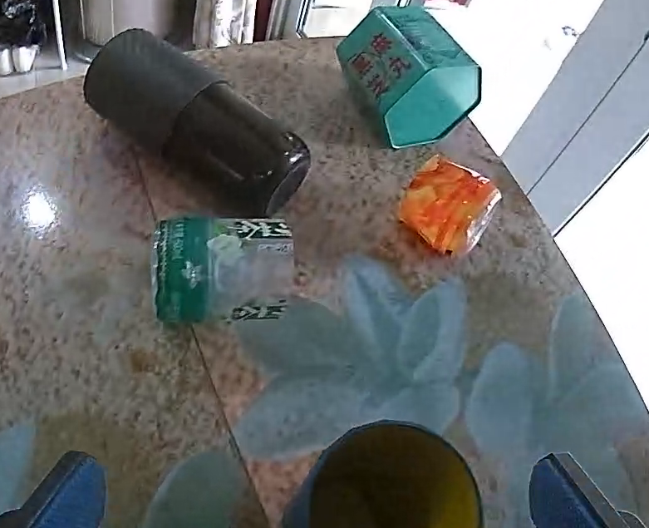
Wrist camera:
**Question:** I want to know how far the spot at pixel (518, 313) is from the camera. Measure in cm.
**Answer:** 37.6 cm

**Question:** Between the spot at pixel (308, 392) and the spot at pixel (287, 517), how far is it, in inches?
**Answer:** 3.1 in

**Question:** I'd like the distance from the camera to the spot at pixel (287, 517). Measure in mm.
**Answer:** 265 mm

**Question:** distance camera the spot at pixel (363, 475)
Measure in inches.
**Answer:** 10.2 in

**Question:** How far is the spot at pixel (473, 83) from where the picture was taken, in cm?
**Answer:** 40.1 cm

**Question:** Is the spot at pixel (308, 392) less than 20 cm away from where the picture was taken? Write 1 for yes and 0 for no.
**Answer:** 0

